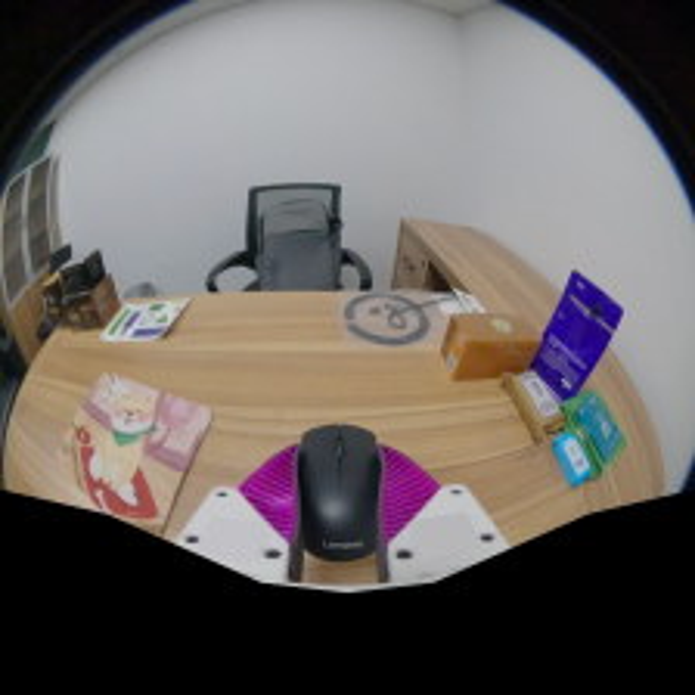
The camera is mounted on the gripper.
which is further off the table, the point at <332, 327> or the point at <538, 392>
The point at <538, 392> is higher.
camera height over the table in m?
It's 0.277 metres up.
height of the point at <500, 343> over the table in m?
Its height is 0.070 metres.
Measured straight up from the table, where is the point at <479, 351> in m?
It's 0.056 metres up.
